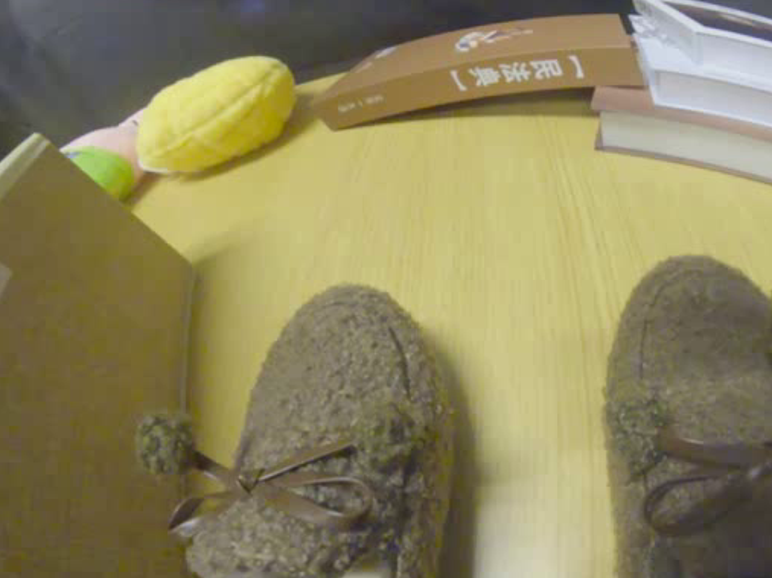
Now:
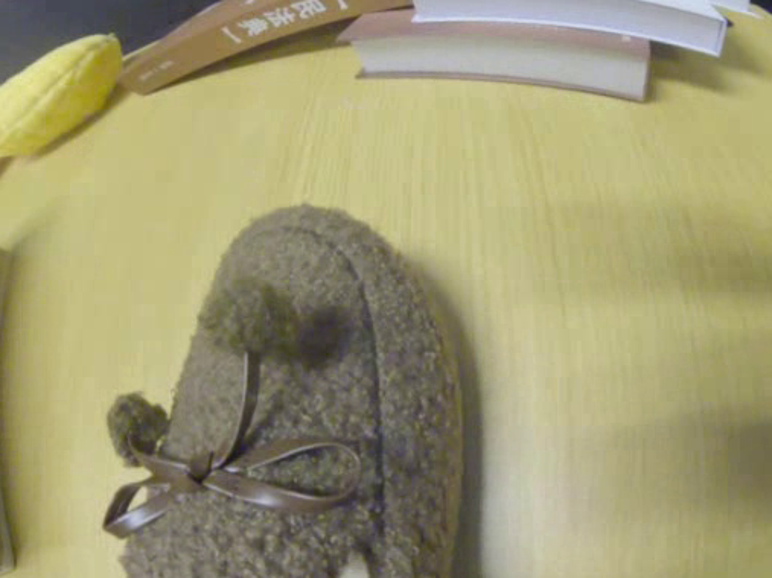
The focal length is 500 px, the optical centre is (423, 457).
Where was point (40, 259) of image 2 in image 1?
[234, 281]
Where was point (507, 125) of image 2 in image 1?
[742, 213]
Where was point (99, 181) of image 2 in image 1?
[304, 208]
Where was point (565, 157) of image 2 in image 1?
out of view
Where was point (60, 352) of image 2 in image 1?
hidden
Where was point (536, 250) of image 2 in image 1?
out of view
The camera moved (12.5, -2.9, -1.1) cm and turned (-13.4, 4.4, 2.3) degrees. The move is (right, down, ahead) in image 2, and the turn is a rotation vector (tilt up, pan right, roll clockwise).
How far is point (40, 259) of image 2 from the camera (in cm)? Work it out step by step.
In image 1: (234, 281)
Lens distortion: too large to triangulate
Depth by eye ≈ 25.5 cm
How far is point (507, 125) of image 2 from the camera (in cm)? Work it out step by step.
In image 1: (742, 213)
Lens distortion: too large to triangulate
Depth by eye ≈ 19.9 cm
